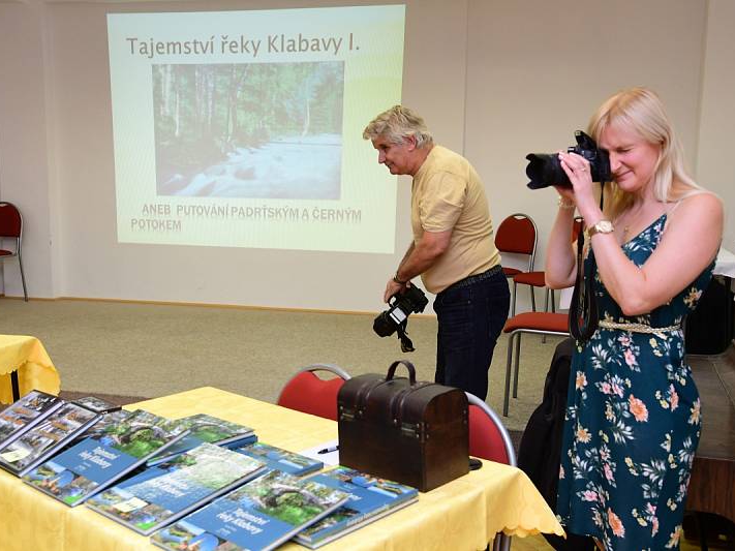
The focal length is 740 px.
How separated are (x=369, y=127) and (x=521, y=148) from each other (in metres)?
3.58

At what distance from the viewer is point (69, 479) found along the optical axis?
128cm

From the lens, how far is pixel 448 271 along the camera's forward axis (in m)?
2.60

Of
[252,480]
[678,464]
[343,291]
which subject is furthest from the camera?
[343,291]

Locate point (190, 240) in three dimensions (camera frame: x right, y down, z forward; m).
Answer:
(-1.58, -0.31, 6.67)

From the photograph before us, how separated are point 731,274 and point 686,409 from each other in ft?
7.69

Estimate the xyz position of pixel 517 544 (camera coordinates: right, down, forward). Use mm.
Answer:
(490, 877, 2405)

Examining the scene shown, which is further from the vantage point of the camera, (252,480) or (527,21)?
(527,21)

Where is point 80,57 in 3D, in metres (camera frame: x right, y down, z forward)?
(-2.59, -1.97, 6.74)

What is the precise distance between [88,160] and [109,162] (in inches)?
8.5

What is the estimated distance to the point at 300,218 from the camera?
640 centimetres

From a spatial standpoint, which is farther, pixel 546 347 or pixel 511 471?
pixel 546 347

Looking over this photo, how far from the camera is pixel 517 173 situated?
6050 mm

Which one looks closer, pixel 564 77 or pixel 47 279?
pixel 564 77

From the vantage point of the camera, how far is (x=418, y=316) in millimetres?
6296

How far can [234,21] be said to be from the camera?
631 centimetres

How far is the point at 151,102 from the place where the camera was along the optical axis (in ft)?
21.6

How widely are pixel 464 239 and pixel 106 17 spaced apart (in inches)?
208

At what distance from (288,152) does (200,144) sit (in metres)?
0.82

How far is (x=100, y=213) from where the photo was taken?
6891 millimetres

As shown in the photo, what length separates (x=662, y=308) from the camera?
4.74 ft

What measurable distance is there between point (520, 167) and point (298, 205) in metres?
1.90

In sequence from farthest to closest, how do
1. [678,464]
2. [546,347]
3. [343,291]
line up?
[343,291] > [546,347] > [678,464]
